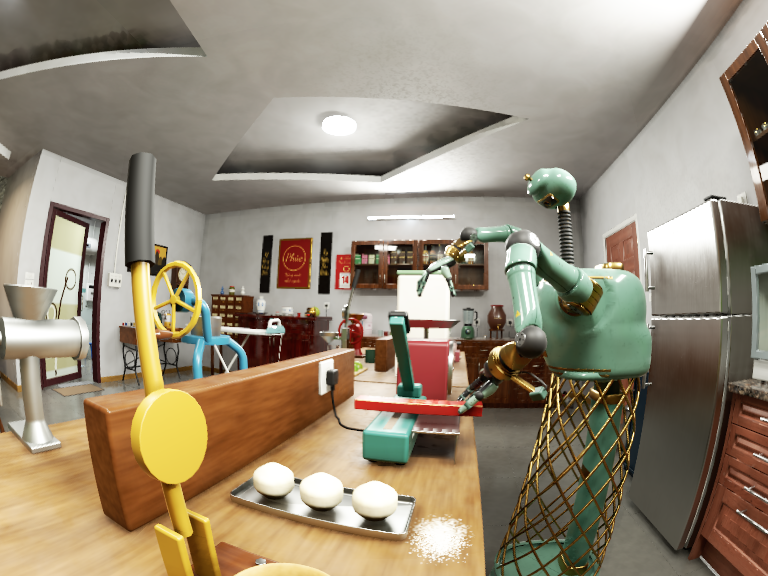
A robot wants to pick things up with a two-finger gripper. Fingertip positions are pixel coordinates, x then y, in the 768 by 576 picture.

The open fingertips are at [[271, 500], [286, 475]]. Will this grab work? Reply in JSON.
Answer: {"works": true}

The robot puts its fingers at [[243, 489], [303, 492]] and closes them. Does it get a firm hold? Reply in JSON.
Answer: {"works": false, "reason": "slips"}

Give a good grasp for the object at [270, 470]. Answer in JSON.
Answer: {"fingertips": [[244, 483], [303, 485]]}

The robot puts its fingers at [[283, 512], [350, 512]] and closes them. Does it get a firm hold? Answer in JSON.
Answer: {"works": false, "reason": "misses"}

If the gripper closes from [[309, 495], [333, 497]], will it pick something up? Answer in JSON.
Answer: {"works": false, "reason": "too_narrow"}

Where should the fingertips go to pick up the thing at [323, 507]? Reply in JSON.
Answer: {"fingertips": [[292, 498], [350, 496]]}

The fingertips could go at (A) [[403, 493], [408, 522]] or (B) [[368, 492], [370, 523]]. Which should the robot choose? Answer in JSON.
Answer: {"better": "B", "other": "slips"}

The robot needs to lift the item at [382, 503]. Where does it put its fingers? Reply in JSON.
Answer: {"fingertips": [[340, 505], [407, 504]]}

